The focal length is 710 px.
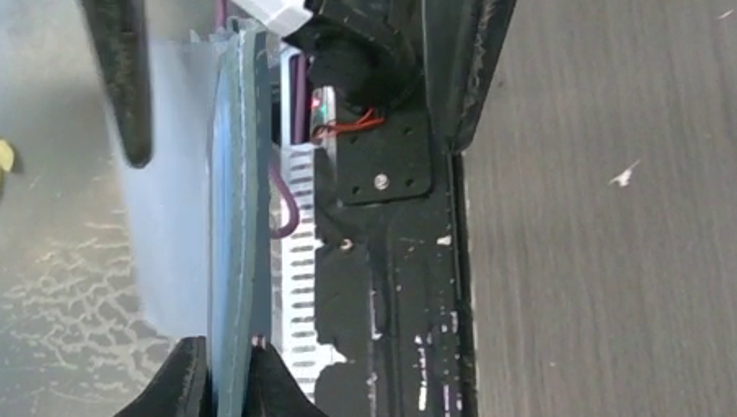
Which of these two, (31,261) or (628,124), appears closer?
(628,124)

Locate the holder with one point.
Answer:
[238,193]

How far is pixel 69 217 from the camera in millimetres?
609

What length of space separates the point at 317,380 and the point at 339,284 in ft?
0.24

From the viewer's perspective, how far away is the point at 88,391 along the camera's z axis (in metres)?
0.55

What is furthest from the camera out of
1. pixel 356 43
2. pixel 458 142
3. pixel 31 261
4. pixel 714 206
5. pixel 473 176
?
pixel 31 261

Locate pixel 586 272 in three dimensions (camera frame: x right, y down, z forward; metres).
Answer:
(0.136, 0.043, 0.483)

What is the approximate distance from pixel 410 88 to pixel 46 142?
35.4 centimetres

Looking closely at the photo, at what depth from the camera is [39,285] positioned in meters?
0.60

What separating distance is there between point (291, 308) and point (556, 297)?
184 mm

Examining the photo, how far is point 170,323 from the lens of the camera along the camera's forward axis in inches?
20.41

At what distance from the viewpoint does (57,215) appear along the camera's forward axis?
0.61 metres

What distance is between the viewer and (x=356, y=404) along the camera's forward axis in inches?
19.38

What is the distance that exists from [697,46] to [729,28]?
0.02 metres

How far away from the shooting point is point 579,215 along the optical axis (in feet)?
1.62

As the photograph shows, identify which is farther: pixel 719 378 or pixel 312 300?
pixel 312 300

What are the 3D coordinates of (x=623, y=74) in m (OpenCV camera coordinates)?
(0.165, -0.088, 0.514)

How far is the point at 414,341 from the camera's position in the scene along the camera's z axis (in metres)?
0.50
